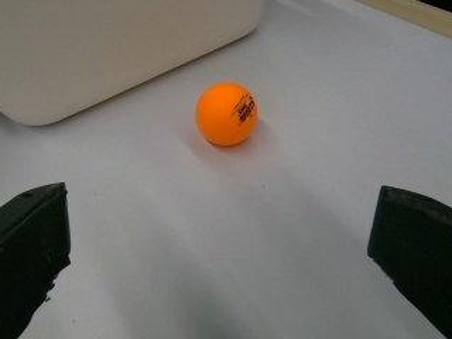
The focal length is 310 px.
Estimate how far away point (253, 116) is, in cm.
19.2
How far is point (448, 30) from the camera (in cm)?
31.4
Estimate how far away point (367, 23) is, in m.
0.299
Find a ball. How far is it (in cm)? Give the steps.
Position in the image: (226, 106)
Edges: (226, 82), (226, 144)
Apparent span = 144 - 82 = 62 px
Physical span ≈ 3.9 cm
Depth = focal length * physical span / apparent span = 310 * 3.9 / 62 = 19.5 cm
